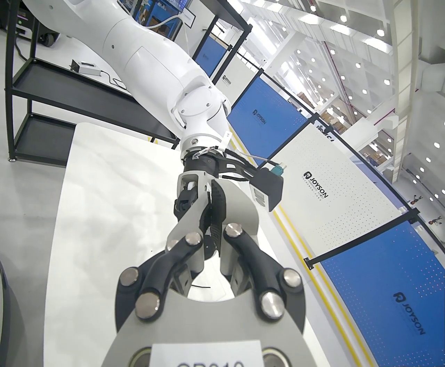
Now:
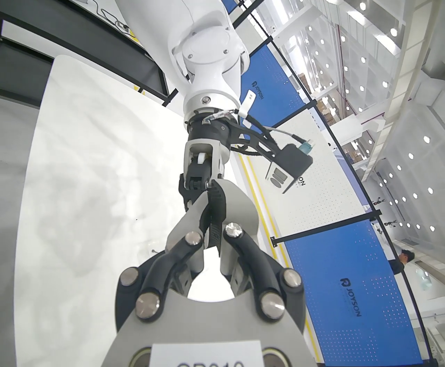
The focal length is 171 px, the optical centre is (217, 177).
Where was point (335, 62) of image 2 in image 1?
[331, 74]
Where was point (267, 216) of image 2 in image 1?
[296, 237]
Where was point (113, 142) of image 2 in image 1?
[131, 185]
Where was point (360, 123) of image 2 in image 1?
[372, 124]
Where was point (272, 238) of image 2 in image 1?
[305, 260]
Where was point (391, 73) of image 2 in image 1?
[389, 70]
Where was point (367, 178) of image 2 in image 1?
[398, 177]
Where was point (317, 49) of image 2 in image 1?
[310, 67]
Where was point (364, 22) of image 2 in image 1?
[349, 32]
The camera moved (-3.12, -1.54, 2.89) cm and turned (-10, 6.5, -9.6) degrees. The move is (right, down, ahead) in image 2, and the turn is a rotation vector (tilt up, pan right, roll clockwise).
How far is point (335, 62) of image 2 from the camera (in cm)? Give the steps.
Same point in image 1: (331, 74)
Lens distortion: too large to triangulate
Estimated depth ~ 393.4 cm
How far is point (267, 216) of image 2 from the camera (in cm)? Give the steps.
Same point in image 1: (296, 237)
Lens distortion: small
Without the rotation = (296, 237) rotated by (10, -6.5, 9.6) degrees = (263, 213)
Parallax in x = 263 - 267 = -4 px, too small to triangulate
Estimated depth ~ 176.7 cm
